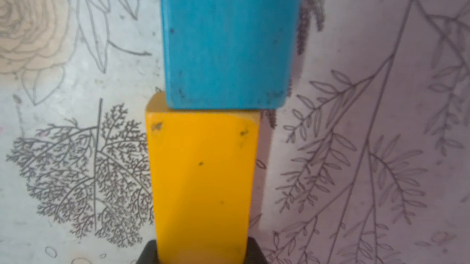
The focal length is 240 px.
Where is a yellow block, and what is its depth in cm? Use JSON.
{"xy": [202, 144], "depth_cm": 6.5}
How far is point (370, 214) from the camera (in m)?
0.095
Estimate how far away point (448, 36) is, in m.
0.068
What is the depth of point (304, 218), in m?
0.096
